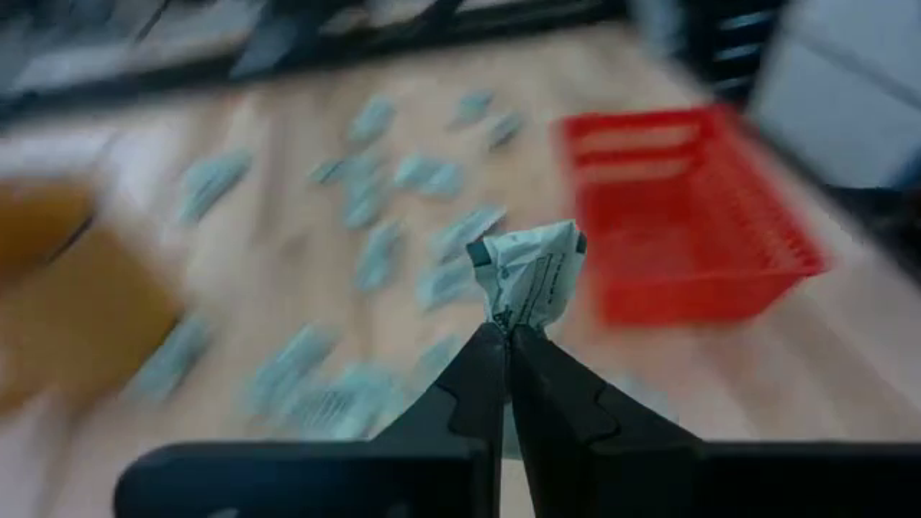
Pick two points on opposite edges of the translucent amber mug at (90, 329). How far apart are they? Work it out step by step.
True size: about 12.3 cm
Endpoints: (90, 189), (90, 405)
Apparent size = 405 - 189 = 216 px
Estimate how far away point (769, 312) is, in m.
0.261
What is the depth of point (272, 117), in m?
0.475
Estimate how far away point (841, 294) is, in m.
0.265
